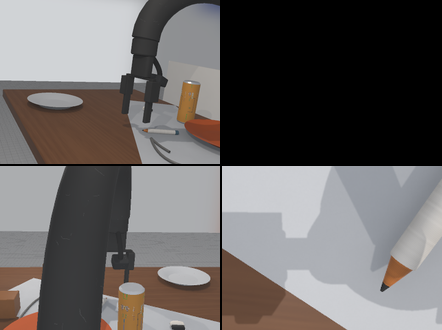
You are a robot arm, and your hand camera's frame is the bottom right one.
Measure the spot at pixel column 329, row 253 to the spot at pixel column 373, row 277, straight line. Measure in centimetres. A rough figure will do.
About 2 cm apart.
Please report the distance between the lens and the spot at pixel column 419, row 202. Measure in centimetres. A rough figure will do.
I'd say 12 cm.
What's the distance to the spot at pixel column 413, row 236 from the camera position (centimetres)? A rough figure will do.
Approximately 12 cm.
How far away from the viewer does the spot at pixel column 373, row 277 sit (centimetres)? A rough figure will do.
13 cm or so.
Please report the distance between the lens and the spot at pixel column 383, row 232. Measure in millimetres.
It's 127 mm away.
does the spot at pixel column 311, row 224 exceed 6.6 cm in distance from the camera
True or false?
True
